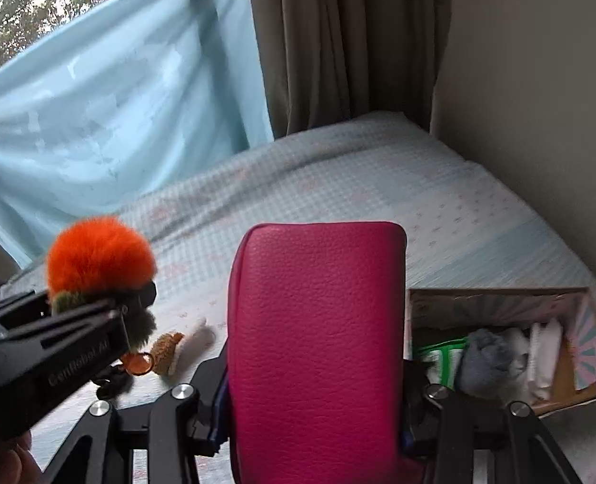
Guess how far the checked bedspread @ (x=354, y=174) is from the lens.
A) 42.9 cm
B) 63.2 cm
B
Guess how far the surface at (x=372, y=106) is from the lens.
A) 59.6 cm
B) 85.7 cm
B
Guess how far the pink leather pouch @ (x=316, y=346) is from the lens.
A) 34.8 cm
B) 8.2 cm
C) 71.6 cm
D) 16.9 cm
B
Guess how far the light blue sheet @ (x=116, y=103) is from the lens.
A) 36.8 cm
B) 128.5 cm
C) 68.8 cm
C
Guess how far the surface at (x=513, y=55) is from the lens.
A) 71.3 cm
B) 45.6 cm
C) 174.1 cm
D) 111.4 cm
B
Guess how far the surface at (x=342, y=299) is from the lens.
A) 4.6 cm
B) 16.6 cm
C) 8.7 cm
C
